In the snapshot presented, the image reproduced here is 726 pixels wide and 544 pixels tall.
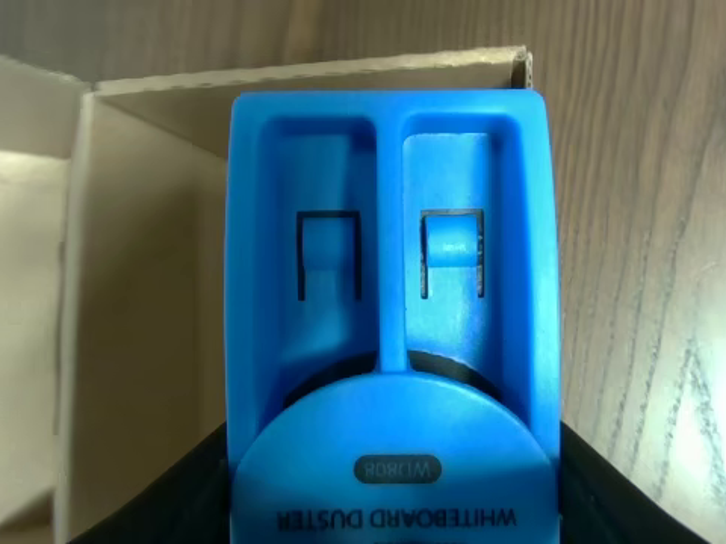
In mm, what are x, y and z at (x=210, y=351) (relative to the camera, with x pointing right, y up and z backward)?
(-66, -35, -218)

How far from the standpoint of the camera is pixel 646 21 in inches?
7.97

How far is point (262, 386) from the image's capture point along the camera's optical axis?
0.07 meters

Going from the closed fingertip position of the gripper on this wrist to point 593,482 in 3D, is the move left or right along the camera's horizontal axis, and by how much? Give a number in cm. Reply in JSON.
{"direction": "right", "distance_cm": 2.8}

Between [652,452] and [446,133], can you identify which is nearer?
[446,133]

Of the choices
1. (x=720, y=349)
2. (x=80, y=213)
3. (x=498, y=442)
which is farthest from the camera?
(x=720, y=349)

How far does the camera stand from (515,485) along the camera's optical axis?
7.0 centimetres

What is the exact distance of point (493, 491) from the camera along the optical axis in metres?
0.07

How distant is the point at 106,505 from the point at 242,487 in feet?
0.42

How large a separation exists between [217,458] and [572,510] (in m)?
0.05

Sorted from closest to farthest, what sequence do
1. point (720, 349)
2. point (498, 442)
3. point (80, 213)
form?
1. point (498, 442)
2. point (80, 213)
3. point (720, 349)

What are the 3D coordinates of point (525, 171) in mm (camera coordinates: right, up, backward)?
(25, 16, -75)

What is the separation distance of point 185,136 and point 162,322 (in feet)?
0.23

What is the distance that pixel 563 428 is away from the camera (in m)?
0.08

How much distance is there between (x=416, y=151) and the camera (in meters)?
0.08

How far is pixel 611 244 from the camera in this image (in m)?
0.20

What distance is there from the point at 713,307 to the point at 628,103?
9.2 cm

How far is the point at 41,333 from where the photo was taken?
0.28m

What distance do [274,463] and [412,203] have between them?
0.04m

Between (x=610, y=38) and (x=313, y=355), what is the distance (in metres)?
0.21

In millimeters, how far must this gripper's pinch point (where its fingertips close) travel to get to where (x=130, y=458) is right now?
124

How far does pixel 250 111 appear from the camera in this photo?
78 mm

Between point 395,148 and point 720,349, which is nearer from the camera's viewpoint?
point 395,148

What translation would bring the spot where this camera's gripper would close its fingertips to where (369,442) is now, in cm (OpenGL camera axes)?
(-0.3, 0.9, 2.5)

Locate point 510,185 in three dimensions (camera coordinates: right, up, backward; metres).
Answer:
(0.024, 0.014, -0.077)

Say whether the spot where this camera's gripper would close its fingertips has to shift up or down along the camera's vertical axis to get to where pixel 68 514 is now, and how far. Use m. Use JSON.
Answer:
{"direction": "down", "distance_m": 0.041}

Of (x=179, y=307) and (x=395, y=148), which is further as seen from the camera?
(x=179, y=307)
